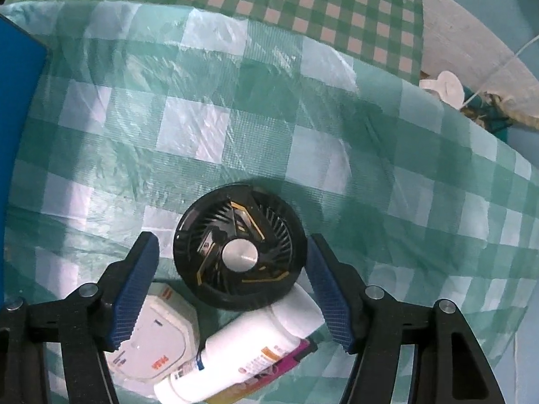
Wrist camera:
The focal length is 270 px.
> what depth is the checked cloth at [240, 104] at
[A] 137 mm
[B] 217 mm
A
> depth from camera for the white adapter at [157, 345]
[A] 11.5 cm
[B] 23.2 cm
A
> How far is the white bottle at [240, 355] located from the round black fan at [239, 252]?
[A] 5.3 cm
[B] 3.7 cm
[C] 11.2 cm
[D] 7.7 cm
A
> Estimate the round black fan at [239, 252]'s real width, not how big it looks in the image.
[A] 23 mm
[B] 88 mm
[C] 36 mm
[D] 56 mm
D
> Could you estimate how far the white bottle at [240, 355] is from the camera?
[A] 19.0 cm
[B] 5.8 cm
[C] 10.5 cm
C
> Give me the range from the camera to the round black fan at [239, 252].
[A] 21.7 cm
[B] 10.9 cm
B
